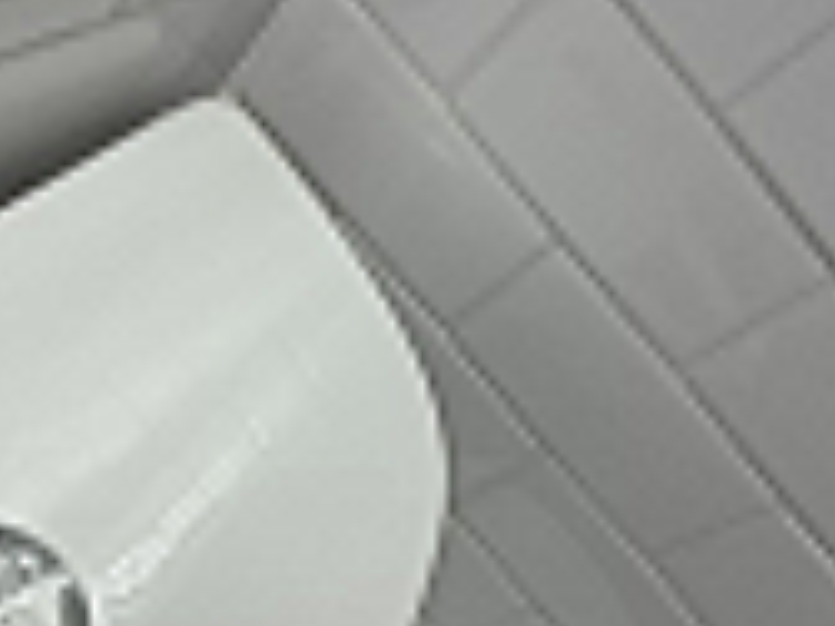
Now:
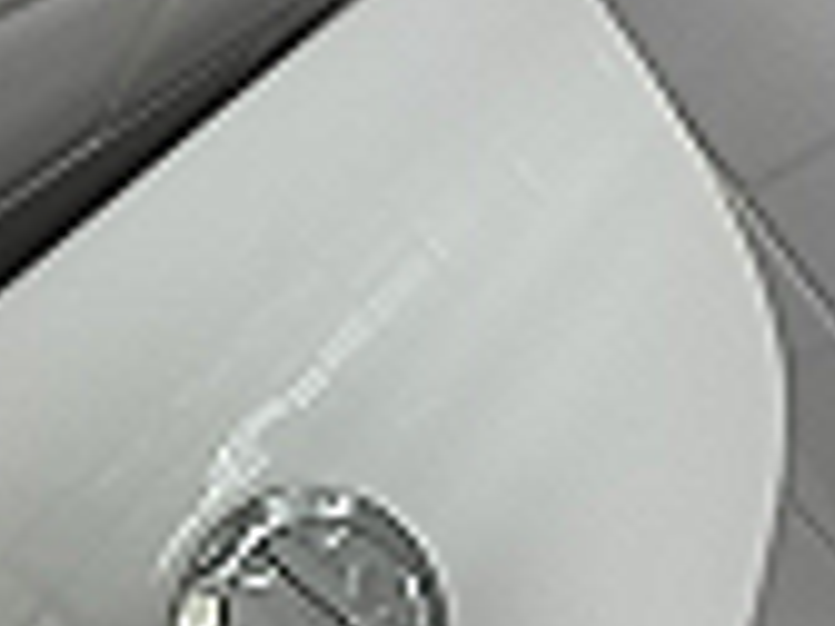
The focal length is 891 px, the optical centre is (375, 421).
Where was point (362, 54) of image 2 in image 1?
[72, 211]
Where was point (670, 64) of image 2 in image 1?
[373, 226]
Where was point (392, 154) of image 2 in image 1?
[90, 286]
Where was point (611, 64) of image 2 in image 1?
[302, 223]
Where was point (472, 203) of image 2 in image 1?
[161, 326]
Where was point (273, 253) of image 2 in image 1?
out of view
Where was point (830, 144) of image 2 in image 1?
[494, 287]
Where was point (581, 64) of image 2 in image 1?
[274, 223]
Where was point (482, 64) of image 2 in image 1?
[181, 221]
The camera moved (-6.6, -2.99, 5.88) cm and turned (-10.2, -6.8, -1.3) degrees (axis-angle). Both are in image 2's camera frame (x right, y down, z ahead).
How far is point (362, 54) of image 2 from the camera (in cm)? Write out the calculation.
Match in image 1: (72, 211)
Lens distortion: small
Corrected for the turn = (72, 211) rotated by (10.2, 6.8, 1.3) degrees = (178, 38)
Disparity in x = 178 - 362 = -184 px
Pixels from centre = 178 - 375 = -197 px
Depth = (focal length * move right - pixels from centre * move ahead) / disparity = (891 * (-6.6) - (-197) * 5.88) / (-184) = (-5880.6 - (-1158.36)) / (-184) = -4722.24 / (-184) = 25.7 cm
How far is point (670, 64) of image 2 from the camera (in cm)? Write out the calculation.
Match in image 1: (373, 226)
Lens distortion: small
Corrected for the turn = (373, 226) rotated by (10.2, 6.8, 1.3) degrees = (489, 50)
Disparity in x = 489 - 670 = -181 px
Pixels from centre = 489 - 375 = 114 px
Depth = (focal length * move right - pixels from centre * move ahead) / disparity = (891 * (-6.6) - 114 * 5.88) / (-181) = (-5880.6 - 670.32) / (-181) = -6550.92 / (-181) = 36.2 cm
